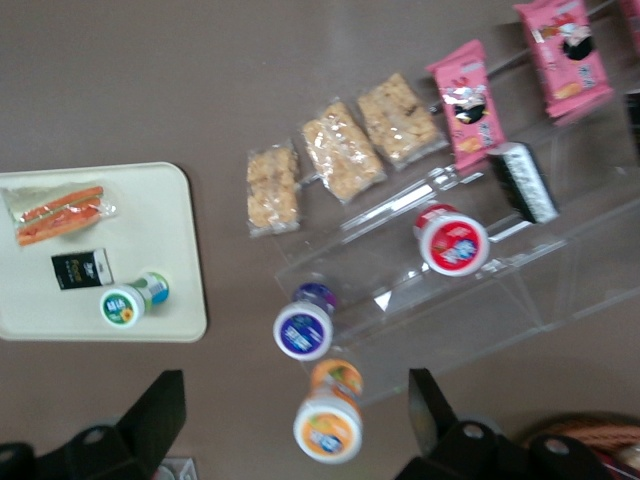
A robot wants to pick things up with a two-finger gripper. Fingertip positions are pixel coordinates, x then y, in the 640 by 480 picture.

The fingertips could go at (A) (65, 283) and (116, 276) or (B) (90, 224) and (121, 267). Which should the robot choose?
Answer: A

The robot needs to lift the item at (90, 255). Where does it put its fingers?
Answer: [[62, 247], [93, 288]]

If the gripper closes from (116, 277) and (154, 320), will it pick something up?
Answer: Yes

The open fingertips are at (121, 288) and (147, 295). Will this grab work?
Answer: No

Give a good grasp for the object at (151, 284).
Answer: [[117, 277], [148, 323]]

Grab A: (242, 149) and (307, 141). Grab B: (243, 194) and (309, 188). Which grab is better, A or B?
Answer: B

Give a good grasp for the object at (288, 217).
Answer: [[244, 190], [307, 184]]

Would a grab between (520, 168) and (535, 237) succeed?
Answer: No

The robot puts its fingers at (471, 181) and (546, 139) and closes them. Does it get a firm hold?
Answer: Yes

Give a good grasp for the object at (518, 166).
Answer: [[493, 195], [544, 169]]

